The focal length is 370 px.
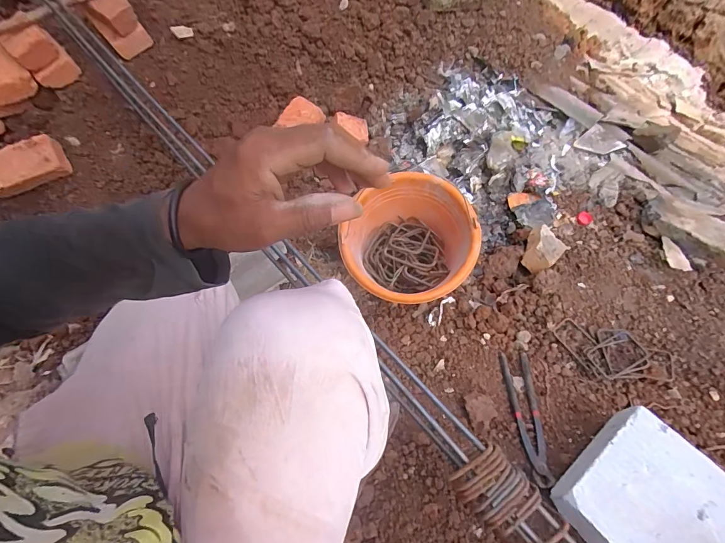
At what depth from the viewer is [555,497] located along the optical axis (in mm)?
530

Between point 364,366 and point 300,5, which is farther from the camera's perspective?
point 300,5

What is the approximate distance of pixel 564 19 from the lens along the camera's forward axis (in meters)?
1.058

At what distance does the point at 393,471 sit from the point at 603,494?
30.0 cm

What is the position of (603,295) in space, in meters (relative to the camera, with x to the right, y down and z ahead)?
(0.495, 0.050, 0.763)

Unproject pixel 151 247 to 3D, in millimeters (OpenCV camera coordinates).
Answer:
(-147, -16, 258)

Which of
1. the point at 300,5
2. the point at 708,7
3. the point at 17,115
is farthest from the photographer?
the point at 708,7

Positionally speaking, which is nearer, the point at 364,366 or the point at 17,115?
the point at 364,366

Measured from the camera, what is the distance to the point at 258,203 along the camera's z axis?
230mm

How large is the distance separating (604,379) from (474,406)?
25.1cm

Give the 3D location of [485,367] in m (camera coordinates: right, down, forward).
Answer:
(0.229, 0.180, 0.691)

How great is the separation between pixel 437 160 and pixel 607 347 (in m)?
0.519

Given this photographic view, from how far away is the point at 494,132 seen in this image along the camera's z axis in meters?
0.873

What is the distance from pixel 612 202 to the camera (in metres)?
0.878

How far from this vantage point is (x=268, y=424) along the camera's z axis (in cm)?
22.8

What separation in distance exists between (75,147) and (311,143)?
0.832 meters

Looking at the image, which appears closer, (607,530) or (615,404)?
(607,530)

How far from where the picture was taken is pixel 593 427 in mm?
633

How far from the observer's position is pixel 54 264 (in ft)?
0.930

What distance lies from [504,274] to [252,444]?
681mm

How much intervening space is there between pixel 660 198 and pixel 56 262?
106.5 centimetres

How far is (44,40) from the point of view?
0.722 metres

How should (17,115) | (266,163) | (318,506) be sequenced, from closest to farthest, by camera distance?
(266,163)
(318,506)
(17,115)
